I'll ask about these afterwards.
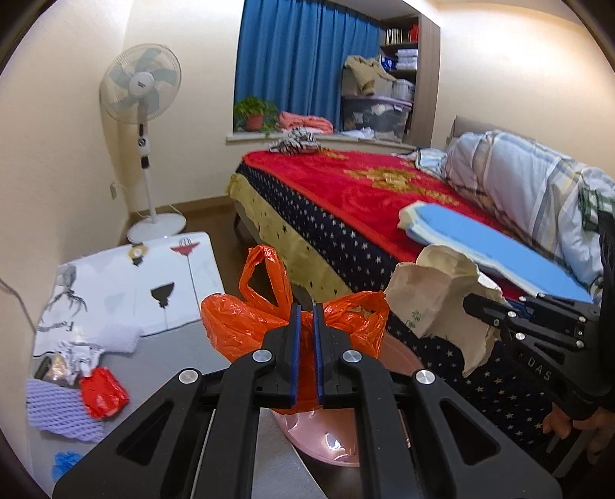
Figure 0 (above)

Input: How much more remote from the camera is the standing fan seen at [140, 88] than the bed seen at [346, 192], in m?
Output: 0.127 metres
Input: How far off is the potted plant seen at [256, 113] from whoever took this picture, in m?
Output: 1.567 metres
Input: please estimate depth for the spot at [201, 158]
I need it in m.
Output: 1.374 metres
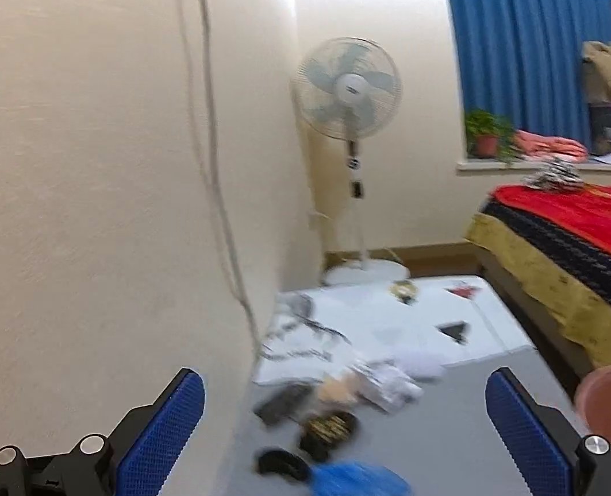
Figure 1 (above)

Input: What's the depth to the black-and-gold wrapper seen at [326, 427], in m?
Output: 0.387 metres
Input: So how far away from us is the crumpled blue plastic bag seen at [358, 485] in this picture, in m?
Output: 0.308 metres
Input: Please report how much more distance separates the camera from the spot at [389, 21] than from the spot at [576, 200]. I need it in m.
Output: 0.623 metres
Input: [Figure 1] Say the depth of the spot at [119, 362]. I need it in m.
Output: 0.254 metres
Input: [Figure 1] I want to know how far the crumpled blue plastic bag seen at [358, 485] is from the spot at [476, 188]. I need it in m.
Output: 1.716 metres
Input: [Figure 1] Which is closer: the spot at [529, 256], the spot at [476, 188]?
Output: the spot at [529, 256]
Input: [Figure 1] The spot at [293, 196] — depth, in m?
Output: 1.169 metres
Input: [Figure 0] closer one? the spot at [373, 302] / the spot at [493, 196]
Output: the spot at [373, 302]
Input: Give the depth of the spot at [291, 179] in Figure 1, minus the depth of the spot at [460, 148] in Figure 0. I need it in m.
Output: 0.455 metres
